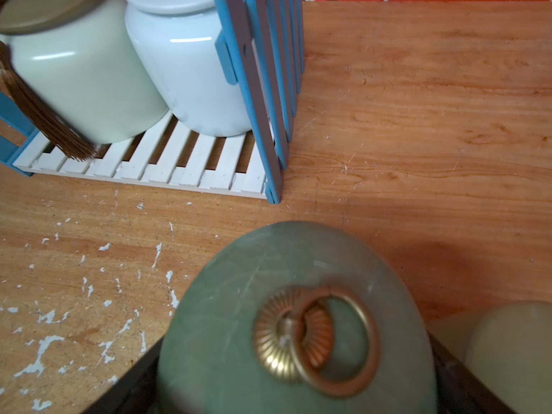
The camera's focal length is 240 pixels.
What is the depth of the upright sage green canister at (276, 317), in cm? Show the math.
Real size ~ 7.6 cm
Edges: (174, 317), (421, 317)
Size in the image = 421 - 174 = 247 px
Distance from the camera = focal length * real size / size in the image = 240 * 7.6 / 247 = 7.4 cm
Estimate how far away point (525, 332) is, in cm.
9.5
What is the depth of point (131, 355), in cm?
18.1
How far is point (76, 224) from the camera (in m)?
0.239
